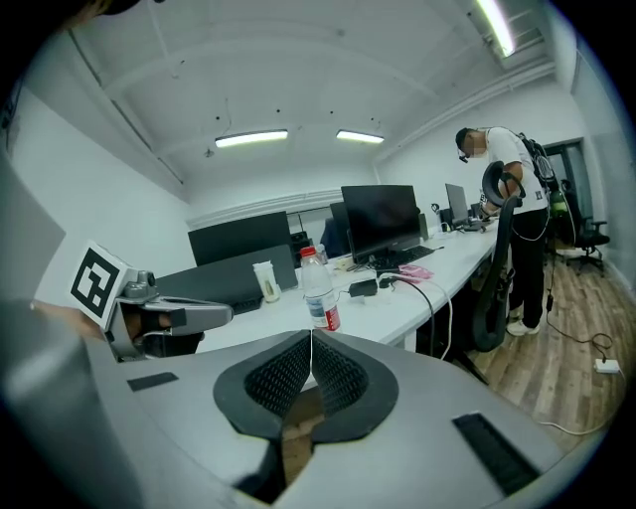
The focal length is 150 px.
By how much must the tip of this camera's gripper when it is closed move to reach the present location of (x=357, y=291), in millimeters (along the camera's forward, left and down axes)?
(365, -139, 64)

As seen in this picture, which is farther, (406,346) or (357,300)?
(357,300)

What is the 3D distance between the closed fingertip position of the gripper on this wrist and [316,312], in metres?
0.214

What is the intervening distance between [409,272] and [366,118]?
3742 mm

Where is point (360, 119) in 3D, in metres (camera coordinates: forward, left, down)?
(2.566, -0.954, -2.953)

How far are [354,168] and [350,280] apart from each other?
3.913 meters

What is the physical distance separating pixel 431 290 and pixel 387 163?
4.350m

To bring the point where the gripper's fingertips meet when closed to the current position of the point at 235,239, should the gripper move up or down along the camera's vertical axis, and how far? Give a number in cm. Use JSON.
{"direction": "up", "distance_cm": 15.0}

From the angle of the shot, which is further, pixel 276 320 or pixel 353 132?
pixel 353 132

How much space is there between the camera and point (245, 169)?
2.924 m

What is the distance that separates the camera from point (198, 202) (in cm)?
271.2

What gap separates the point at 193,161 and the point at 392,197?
12.338 ft

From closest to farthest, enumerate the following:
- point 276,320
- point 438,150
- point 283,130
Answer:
point 276,320 < point 283,130 < point 438,150

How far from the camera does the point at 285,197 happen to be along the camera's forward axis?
3.121 m

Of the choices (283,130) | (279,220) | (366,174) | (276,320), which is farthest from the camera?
(366,174)

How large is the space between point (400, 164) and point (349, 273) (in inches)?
151.94

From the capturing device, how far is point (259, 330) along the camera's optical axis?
1.496ft

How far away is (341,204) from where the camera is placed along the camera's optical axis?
3.410ft

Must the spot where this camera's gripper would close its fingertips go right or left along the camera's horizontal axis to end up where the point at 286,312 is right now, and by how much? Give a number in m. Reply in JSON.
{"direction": "left", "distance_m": 0.108}

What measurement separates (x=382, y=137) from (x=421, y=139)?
3.249 ft

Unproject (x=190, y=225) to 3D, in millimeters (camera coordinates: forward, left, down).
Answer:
(2643, 2680, -647)

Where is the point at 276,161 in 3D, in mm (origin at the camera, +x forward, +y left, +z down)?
(3096, 909, -2163)

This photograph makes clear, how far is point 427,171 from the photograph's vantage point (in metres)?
2.648

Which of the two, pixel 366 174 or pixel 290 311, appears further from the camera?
pixel 366 174

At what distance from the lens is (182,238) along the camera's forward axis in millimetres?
2297

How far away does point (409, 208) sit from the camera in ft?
2.941

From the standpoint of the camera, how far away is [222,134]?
81.45 inches
